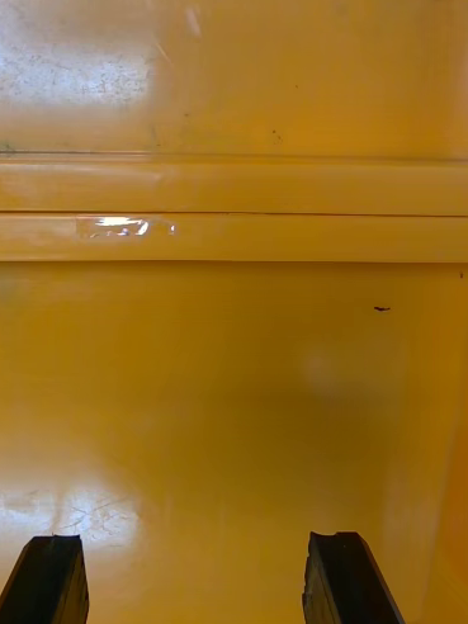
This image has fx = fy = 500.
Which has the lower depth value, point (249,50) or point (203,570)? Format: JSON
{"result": "point (249,50)"}
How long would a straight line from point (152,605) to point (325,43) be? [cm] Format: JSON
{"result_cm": 29.4}
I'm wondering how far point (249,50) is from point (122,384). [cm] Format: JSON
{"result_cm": 15.8}
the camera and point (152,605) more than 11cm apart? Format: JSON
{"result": true}
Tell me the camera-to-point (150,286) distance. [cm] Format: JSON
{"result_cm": 22.6}
